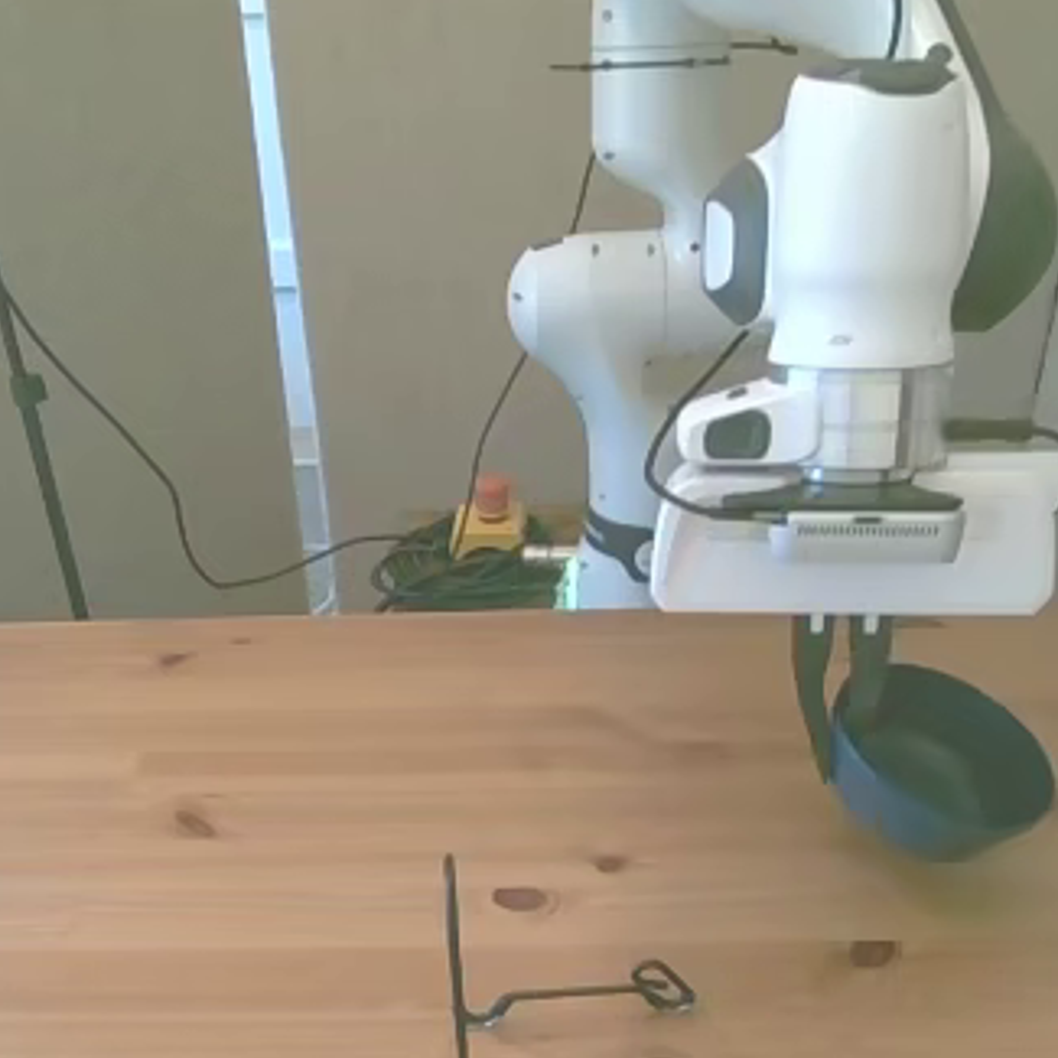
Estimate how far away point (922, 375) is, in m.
0.581
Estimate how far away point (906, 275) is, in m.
0.561
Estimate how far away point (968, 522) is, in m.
0.621
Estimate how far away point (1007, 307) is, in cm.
65.9
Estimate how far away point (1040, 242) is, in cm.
64.1
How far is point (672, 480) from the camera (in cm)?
63.6
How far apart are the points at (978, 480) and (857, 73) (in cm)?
19.1
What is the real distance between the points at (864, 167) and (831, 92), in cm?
3.6
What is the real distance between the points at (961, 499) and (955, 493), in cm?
0.5
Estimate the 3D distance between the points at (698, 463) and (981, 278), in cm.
18.2
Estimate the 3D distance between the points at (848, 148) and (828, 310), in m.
0.067
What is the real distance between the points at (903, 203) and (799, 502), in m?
0.143
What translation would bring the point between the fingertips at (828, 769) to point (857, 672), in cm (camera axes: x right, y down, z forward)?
0.5, -5.2, -3.5
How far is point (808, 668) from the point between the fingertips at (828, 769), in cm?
6.5
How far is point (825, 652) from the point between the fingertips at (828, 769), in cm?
7.3
